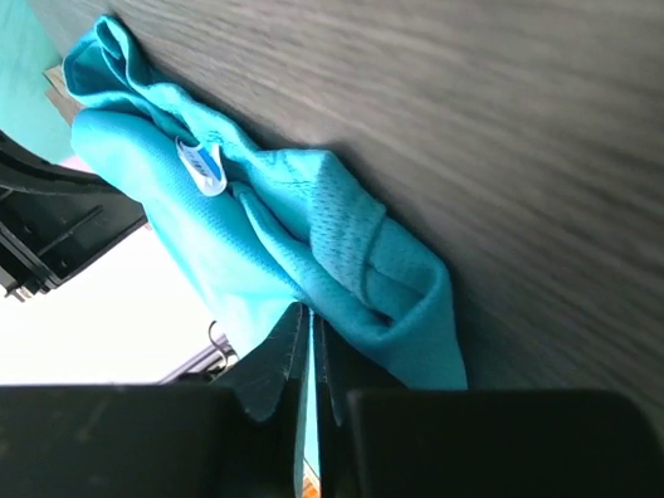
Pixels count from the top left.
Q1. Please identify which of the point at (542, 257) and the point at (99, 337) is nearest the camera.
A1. the point at (542, 257)

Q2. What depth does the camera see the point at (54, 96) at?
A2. 0.586 m

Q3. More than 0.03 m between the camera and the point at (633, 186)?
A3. yes

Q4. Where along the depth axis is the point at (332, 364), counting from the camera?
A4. 0.093 m

